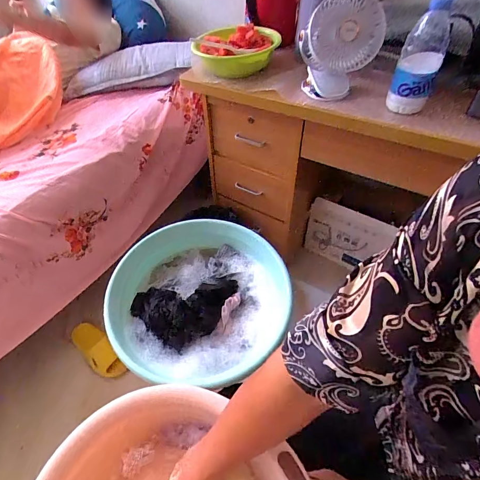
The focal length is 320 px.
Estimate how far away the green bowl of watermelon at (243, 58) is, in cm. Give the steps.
Edges: (191, 51), (281, 41)
Physical span ≈ 27.4 cm
Span in pixels = √((281 − 191)² + (51 − 41)²) = 91 px
Distance = focal length × physical span ÷ span in pixels = 320 × 27.4 ÷ 91 = 96.4 cm
